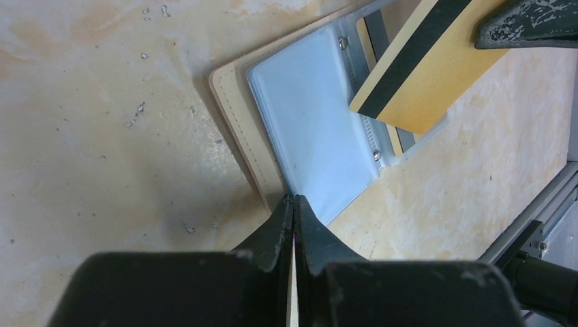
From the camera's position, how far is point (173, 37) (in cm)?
11.4

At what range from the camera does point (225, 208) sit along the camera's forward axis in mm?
137

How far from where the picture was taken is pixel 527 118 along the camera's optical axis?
350 mm

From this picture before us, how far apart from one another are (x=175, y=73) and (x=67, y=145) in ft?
0.15

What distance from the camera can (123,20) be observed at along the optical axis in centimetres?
10.3

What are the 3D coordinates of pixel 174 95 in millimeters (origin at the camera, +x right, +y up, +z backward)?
(-48, 27, -117)

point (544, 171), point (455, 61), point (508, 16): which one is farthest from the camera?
point (544, 171)

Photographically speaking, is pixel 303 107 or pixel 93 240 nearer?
pixel 93 240

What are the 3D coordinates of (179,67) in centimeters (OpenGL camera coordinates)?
(-4.5, 3.8, -11.7)

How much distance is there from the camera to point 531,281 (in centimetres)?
33.3

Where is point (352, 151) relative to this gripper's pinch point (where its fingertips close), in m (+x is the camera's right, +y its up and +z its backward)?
(0.033, 0.026, -0.020)

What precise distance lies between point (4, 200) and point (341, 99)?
142 millimetres

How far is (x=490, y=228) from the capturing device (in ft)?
1.08

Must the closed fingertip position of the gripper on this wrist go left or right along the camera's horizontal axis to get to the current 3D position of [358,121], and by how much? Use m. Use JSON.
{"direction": "right", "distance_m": 0.037}

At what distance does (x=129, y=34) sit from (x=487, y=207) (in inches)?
13.86

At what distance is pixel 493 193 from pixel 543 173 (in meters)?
0.17

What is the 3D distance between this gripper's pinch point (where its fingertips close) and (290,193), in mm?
5

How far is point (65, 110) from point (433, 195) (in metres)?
0.25

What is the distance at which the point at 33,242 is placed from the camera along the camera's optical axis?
9.8cm

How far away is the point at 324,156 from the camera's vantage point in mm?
158

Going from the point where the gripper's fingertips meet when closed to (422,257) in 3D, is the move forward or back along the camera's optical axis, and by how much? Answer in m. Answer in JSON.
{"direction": "forward", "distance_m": 0.100}

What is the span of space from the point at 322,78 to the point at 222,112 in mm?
54

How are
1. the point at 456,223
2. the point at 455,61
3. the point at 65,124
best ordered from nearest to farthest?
the point at 65,124
the point at 455,61
the point at 456,223

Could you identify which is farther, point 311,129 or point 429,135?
point 429,135

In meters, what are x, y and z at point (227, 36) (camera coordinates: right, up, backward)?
(-0.028, 0.055, -0.126)

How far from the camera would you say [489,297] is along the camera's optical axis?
3.0 cm

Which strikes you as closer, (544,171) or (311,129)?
(311,129)
